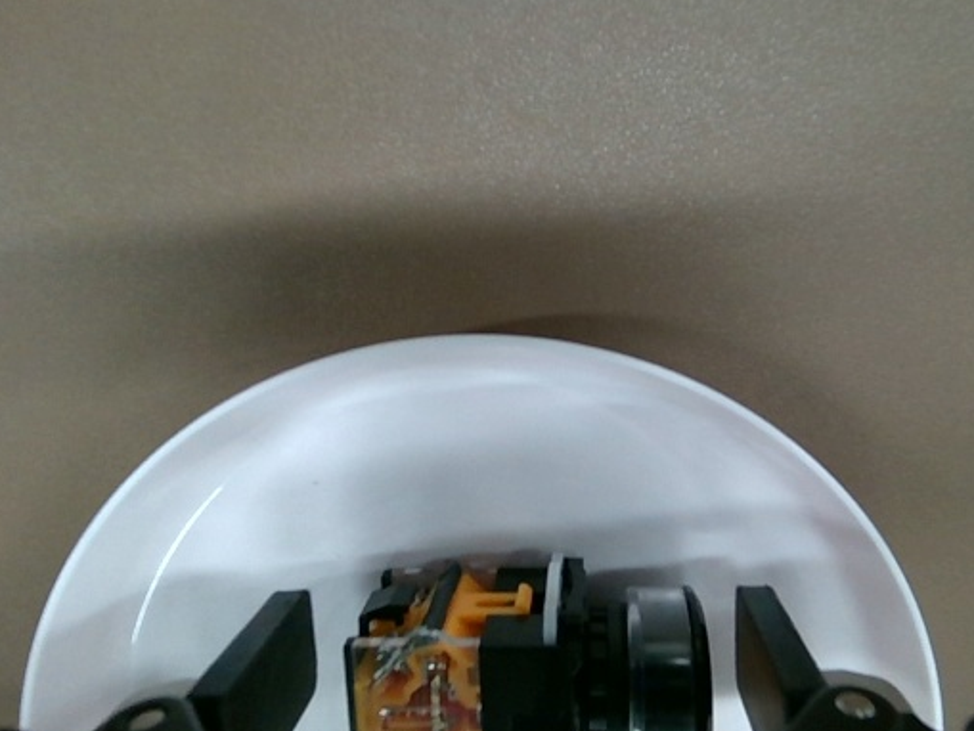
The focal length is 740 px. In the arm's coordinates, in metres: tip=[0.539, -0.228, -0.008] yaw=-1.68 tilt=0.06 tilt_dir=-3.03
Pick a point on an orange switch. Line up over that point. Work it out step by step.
Orange switch: at (511, 674)
Spot straight below the gripper: (523, 603)
Gap right in the image ≈ 0.000 m
Gap up in the image ≈ 0.004 m
Image right, in the arm's axes = (cos(yaw), sin(yaw)) = (cos(-1.68), sin(-1.68)) = (-0.109, -0.994)
Image up, in the arm's axes = (-sin(yaw), cos(yaw)) = (0.994, -0.109)
Move = gap right * image right + gap up * image up = 0.000 * (-0.109, -0.994) + 0.004 * (0.994, -0.109) = (0.004, 0.000) m
Target = tip + move = (0.539, -0.228) + (0.004, 0.000) = (0.543, -0.228) m
Distance to move = sqrt(0.004^2 + 0.000^2) = 0.004 m
Lined up to begin with (within 0.02 m)? 0.004 < 0.02, so yes
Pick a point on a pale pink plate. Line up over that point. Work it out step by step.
Pale pink plate: at (492, 446)
Spot straight below the gripper: (523, 603)
Gap right in the image ≈ -0.005 m
Gap up in the image ≈ 0.039 m
Image right, in the arm's axes = (cos(yaw), sin(yaw)) = (cos(-1.68), sin(-1.68)) = (-0.109, -0.994)
Image up, in the arm's axes = (-sin(yaw), cos(yaw)) = (0.994, -0.109)
Move = gap right * image right + gap up * image up = -0.005 * (-0.109, -0.994) + 0.039 * (0.994, -0.109) = (0.039, 0.001) m
Target = tip + move = (0.539, -0.228) + (0.039, 0.001) = (0.578, -0.227) m
Distance to move = sqrt(0.039^2 + 0.001^2) = 0.039 m
Lined up to begin with (within 0.02 m)? 0.039 >= 0.02, so no
